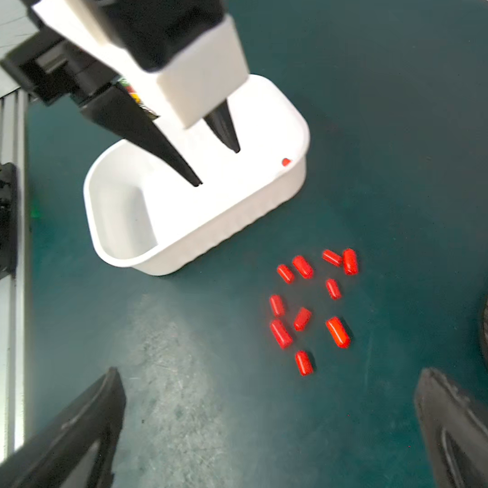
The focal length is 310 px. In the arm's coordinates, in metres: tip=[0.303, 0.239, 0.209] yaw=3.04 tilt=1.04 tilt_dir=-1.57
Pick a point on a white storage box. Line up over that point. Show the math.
White storage box: at (156, 221)
Where the gripper would land: (306, 416)
Gap right in the image ≈ -0.182 m
Gap up in the image ≈ 0.201 m
Image right, in the arm's axes = (cos(yaw), sin(yaw)) = (cos(3.04), sin(3.04)) = (-0.995, 0.101)
Image up, in the arm's axes = (-sin(yaw), cos(yaw)) = (-0.101, -0.995)
Move = gap right × image right + gap up × image up = -0.182 × (-0.995, 0.101) + 0.201 × (-0.101, -0.995) = (0.161, -0.218) m
New position = tip + move = (0.303, 0.239) + (0.161, -0.218) = (0.464, 0.021) m
Length of the move = √(0.161² + (-0.218)²) = 0.271 m
Lined up already (within 0.02 m)? 0.271 ≥ 0.02, so no
